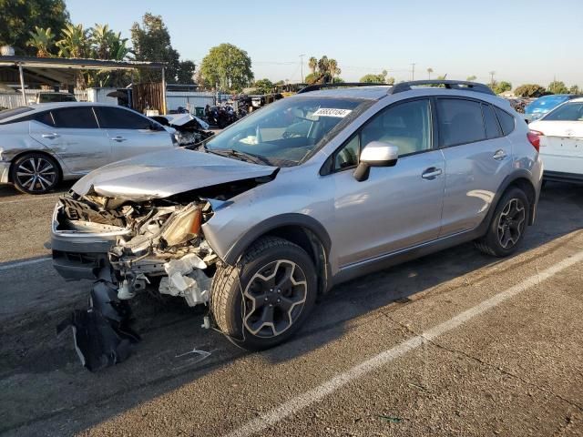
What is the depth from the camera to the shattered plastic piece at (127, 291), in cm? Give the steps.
Opposite edges: (126, 279), (126, 300)
Physical span parallel to the image plane ≈ 13.7 cm
Span in pixels = 300 − 279 = 21 px
Focal length ≈ 470 px
Depth = focal length × physical span ÷ span in pixels = 470 × 13.7 ÷ 21 = 306.6 cm
